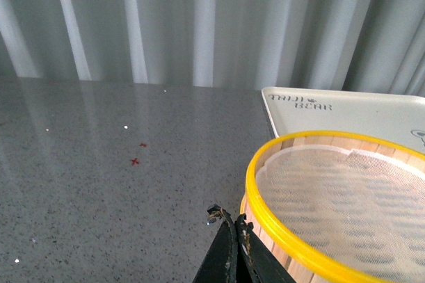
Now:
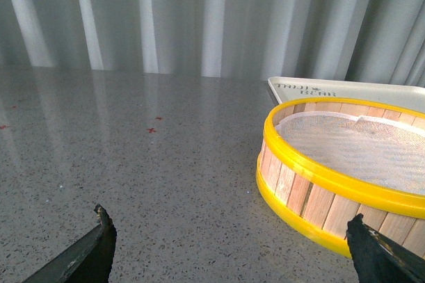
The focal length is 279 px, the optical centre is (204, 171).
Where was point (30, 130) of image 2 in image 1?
[8, 164]
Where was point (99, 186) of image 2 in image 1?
[74, 238]
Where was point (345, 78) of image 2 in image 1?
[343, 84]
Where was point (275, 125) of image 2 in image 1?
[258, 170]
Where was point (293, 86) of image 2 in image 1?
[288, 97]
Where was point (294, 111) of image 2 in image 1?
[282, 147]
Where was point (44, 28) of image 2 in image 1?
[27, 39]
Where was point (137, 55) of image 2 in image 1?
[125, 64]
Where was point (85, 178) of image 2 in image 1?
[59, 228]
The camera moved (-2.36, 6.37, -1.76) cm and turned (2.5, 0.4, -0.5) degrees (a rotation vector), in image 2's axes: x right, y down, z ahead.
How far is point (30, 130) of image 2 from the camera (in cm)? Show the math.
Match in image 1: (8, 164)
Lens distortion: small
Without the rotation = (8, 164) rotated by (-2.5, -0.4, 0.5) degrees = (5, 174)
Disparity in y = 174 − 130 = 44 px
Pixels from centre = 174 − 171 = 3 px
Depth = (focal length × move down − pixels from centre × move ahead) ÷ disparity = (279 × 6.37 − 3 × (-1.76)) ÷ 44 = (1777.23 − (-5.28)) ÷ 44 = 1782.51 ÷ 44 = 40.5 cm
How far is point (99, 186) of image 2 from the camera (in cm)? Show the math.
Match in image 1: (74, 238)
Lens distortion: small
Without the rotation = (74, 238) rotated by (-2.5, -0.4, 0.5) degrees = (69, 250)
Disparity in y = 250 − 186 = 64 px
Pixels from centre = 250 − 171 = 79 px
Depth = (focal length × move down − pixels from centre × move ahead) ÷ disparity = (279 × 6.37 − 79 × (-1.76)) ÷ 64 = (1777.23 − (-139.04)) ÷ 64 = 1916.27 ÷ 64 = 29.9 cm
